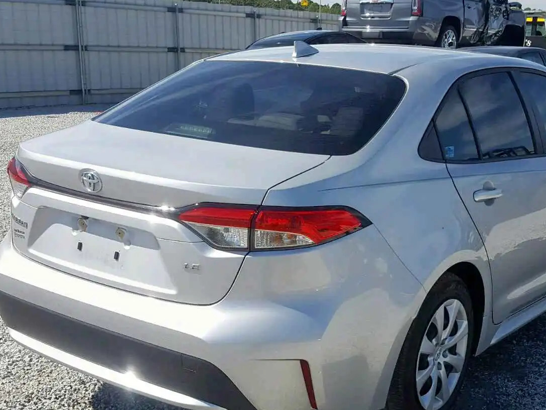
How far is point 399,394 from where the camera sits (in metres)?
2.92

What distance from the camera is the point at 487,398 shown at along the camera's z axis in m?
3.56

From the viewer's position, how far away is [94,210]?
2.76 m

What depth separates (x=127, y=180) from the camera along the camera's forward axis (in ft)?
8.71

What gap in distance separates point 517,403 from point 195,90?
216cm

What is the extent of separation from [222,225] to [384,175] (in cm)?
70

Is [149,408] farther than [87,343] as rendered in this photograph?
Yes

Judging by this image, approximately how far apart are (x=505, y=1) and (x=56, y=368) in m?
15.7

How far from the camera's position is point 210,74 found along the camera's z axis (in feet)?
12.2

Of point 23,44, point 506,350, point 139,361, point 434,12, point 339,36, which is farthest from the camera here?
point 23,44

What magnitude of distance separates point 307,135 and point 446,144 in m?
0.69

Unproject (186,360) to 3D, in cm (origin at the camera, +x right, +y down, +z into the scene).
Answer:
(-30, 53, 254)

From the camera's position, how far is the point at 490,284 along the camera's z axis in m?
3.37

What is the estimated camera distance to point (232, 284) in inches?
98.7

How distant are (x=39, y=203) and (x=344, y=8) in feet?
41.7

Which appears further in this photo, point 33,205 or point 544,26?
point 544,26

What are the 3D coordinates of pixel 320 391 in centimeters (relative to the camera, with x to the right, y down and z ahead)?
(17, 67, 262)

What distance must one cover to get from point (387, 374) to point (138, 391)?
3.07 ft

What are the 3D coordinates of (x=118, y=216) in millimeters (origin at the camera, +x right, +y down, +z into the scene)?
(-552, 41, 2680)

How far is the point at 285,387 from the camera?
256 centimetres

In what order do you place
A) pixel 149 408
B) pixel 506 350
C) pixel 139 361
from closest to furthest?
pixel 139 361
pixel 149 408
pixel 506 350

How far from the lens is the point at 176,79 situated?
3800 millimetres
